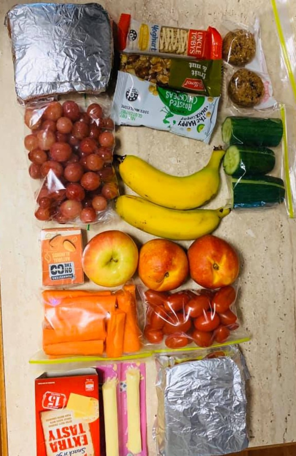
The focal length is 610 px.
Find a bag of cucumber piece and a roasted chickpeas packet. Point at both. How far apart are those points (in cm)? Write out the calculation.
Bag of cucumber piece: pixel (257, 159), depth ≈ 83.8 cm
Roasted chickpeas packet: pixel (163, 108), depth ≈ 84.2 cm
Gap in the image plane ≈ 14.8 cm
Depth gap = 84.2 - 83.8 = 0.4 cm
Total distance = √(gap in the image plane² + depth gap²) = √(14.8² + 0.4²) = 14.8 cm
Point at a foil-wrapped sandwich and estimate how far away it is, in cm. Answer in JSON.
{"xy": [60, 49], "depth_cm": 78.4}
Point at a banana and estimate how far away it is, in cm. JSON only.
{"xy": [168, 218], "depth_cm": 81.9}
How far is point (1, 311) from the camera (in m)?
0.838
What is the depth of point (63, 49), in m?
0.785
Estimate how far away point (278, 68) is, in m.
0.894
